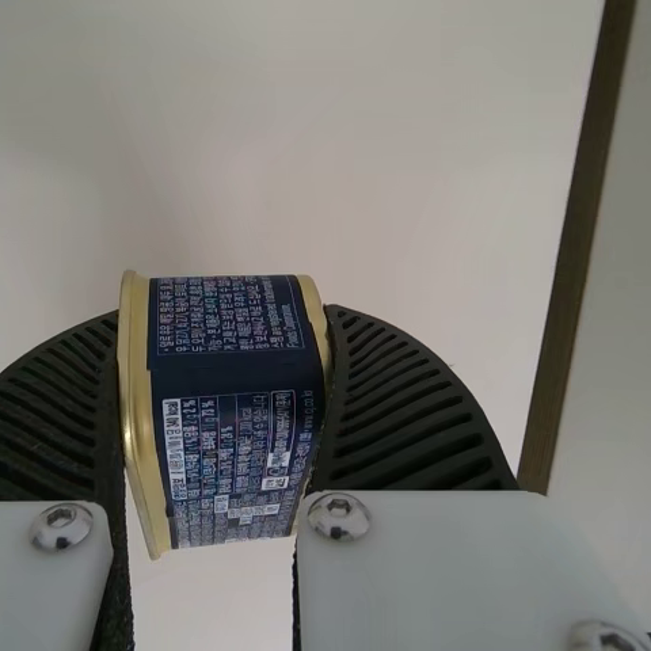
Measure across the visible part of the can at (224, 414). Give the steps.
Actual size ≈ 6.1 cm
Opposite edges: (224, 277), (224, 541)
Apparent size = 541 - 277 = 264 px
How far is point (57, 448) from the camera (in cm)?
8.3
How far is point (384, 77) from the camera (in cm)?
24.4
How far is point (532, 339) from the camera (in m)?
0.292
